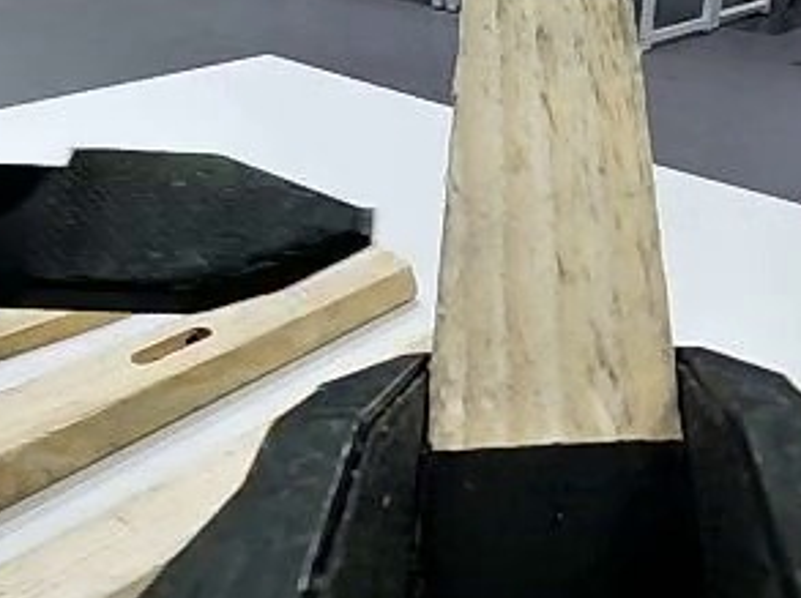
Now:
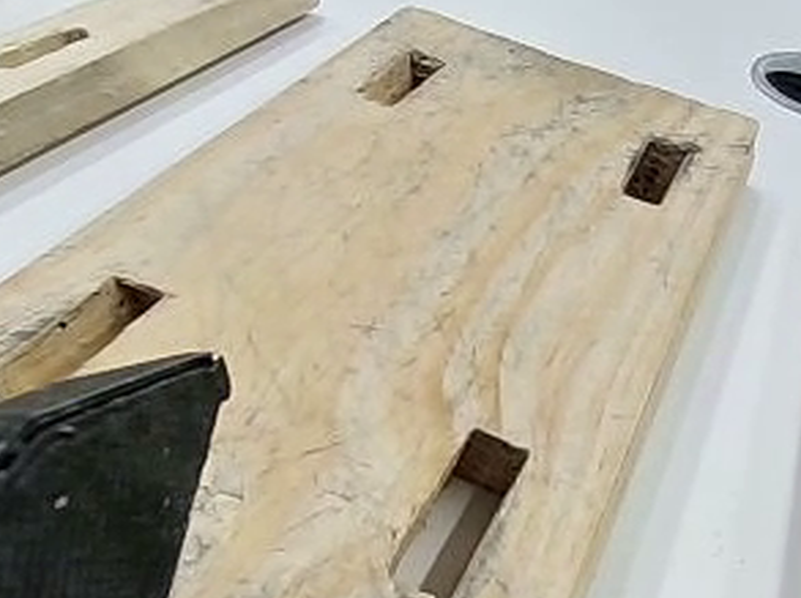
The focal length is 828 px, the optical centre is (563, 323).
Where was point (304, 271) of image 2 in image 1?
out of view
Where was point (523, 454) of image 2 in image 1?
out of view
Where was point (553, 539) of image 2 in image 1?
out of view
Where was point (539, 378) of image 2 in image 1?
out of view
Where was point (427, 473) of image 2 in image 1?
out of view
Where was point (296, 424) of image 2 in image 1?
out of view
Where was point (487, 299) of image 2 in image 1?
out of view
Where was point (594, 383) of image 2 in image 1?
out of view
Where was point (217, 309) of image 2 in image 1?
out of view
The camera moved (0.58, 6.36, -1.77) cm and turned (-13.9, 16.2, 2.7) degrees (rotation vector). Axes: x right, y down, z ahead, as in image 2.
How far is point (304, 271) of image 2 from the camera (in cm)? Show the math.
Same point in image 1: out of view, so can't triangulate
Depth by eye ≈ 19.7 cm
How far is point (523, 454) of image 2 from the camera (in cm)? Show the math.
Same point in image 1: out of view, so can't triangulate
Depth by eye ≈ 17.1 cm
